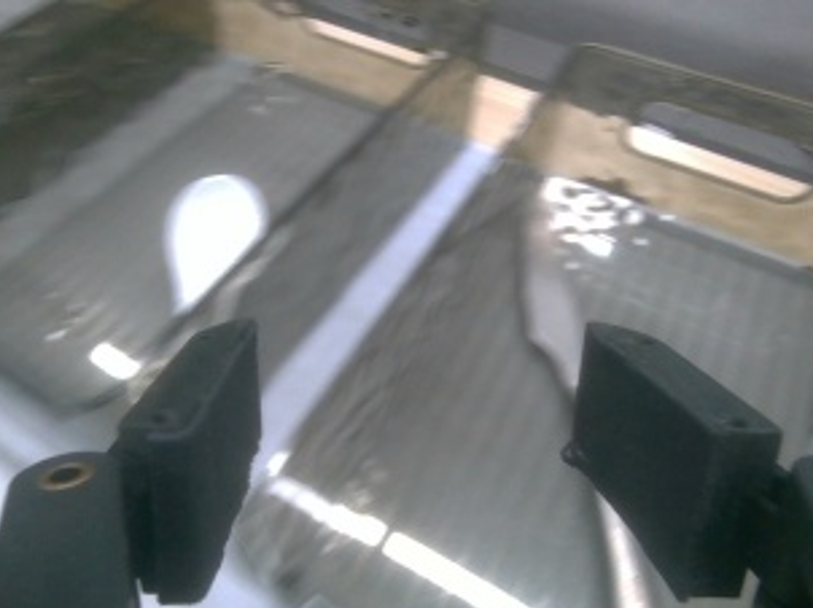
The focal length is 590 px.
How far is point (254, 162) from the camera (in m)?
0.329
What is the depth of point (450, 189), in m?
0.318
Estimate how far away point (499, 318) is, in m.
0.269
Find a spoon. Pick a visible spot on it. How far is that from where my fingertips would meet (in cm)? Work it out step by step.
Where the fingertips would meet: at (411, 357), depth ≈ 11.2 cm
Spoon: at (211, 235), depth ≈ 27.1 cm
Ahead = object depth - fingertip depth = 27.1 - 11.2 = 15.9 cm
Right of the fingertips ≈ -8.0 cm
Down from the fingertips ≈ -4.7 cm
Straight-line distance = √(ahead² + right² + down²) = √(15.9² + (-8.0)² + (-4.7)²) = 18.4 cm
